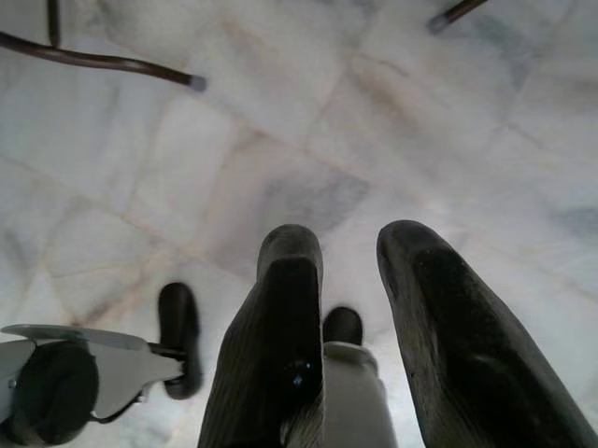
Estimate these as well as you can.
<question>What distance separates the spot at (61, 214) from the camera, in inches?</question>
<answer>27.7 inches.</answer>
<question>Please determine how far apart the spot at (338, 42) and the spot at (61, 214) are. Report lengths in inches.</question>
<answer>23.7 inches.</answer>
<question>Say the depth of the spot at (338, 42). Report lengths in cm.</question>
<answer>67.4 centimeters.</answer>
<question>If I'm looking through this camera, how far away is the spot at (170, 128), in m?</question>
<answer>0.693 meters.</answer>
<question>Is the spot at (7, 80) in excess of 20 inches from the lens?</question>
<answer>Yes.</answer>
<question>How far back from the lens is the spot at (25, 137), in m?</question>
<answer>0.753 meters.</answer>
